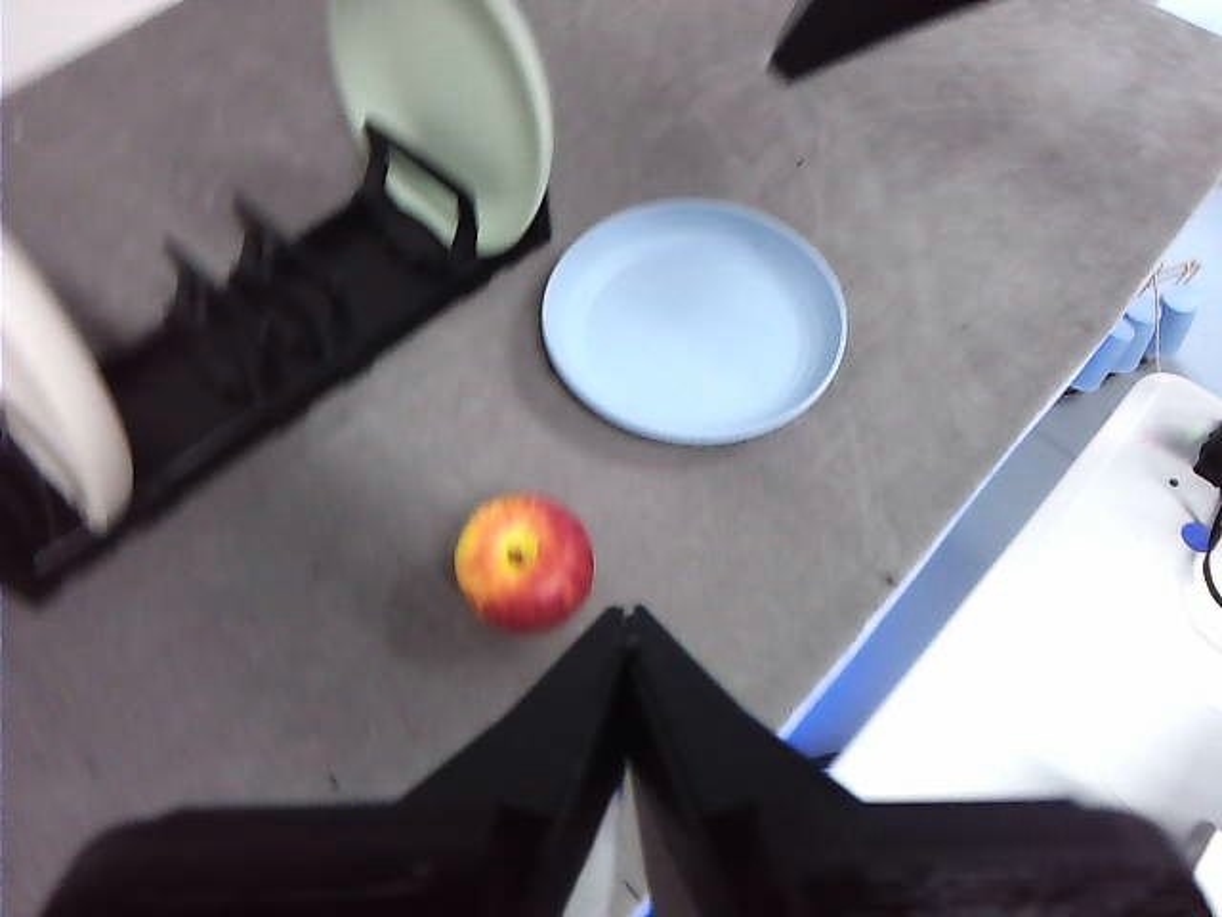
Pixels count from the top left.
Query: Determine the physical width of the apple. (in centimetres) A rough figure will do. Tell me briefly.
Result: 7 centimetres wide.
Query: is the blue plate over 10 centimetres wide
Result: Yep
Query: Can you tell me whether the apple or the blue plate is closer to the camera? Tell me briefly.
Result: That's the apple.
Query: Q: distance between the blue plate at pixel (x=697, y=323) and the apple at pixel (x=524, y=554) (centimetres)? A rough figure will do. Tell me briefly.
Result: Close to 22 centimetres.
